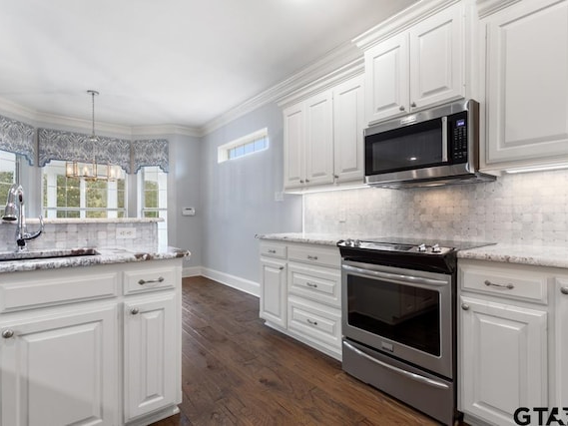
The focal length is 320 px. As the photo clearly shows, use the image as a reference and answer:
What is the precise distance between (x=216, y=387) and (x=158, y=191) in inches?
176

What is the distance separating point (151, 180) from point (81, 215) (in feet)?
4.25

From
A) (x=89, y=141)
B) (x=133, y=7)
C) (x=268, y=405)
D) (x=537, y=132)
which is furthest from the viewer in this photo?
(x=89, y=141)

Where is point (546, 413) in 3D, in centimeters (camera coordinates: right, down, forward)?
(119, 91, 139)

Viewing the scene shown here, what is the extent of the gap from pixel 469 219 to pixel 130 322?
2205 millimetres

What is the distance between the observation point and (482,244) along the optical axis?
1.92m

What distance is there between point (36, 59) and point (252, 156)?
99.2 inches

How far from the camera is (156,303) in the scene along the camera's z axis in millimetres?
1692

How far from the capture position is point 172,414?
180cm

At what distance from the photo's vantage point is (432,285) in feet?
5.65

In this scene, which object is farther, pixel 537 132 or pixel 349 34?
pixel 349 34

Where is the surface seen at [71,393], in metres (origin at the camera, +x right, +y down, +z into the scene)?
(-0.96, 0.81, 1.46)

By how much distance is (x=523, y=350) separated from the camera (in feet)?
4.75

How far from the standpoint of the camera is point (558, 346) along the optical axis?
1.36m

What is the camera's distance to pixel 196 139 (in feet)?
19.5

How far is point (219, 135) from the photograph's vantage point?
5349mm

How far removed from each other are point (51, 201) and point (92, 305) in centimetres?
482

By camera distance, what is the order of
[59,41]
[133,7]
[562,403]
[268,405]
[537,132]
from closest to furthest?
1. [562,403]
2. [537,132]
3. [268,405]
4. [133,7]
5. [59,41]

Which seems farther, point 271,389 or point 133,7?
point 133,7

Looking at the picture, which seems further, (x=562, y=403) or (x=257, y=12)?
(x=257, y=12)

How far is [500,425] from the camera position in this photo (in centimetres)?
152

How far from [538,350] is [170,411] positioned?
190cm

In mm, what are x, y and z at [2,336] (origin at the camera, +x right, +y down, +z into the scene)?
(-1141, 502, 1321)
